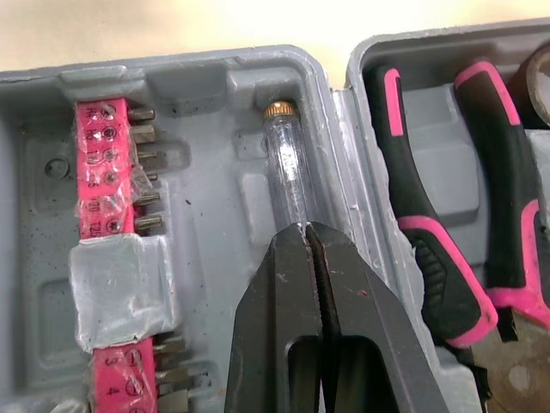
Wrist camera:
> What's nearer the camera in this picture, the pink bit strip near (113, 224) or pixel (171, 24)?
the pink bit strip near (113, 224)
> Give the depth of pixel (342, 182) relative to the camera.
roughly 10.6 centimeters
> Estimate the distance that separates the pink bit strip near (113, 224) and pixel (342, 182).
roughly 7.2 centimeters
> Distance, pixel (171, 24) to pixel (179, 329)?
roughly 12.0 centimeters
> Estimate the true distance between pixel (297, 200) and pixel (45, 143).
roughly 9.0 centimeters
